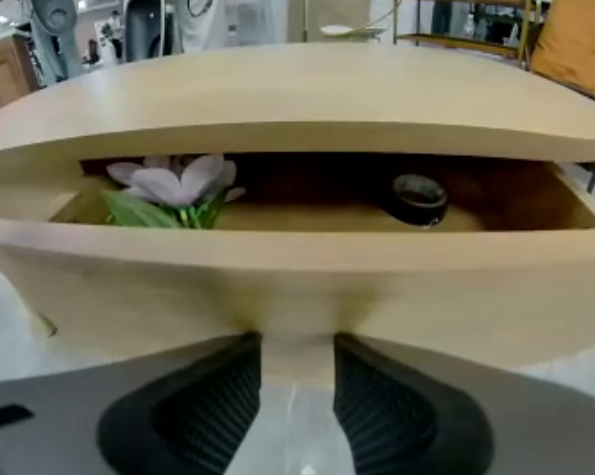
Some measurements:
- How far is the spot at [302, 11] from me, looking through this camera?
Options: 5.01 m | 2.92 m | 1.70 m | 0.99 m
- 1.70 m
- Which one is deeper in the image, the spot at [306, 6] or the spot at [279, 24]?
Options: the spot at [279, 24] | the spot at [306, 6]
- the spot at [279, 24]
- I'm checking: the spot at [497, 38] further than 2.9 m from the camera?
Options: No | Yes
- No
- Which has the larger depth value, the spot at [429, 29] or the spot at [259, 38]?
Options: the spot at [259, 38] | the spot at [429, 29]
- the spot at [259, 38]
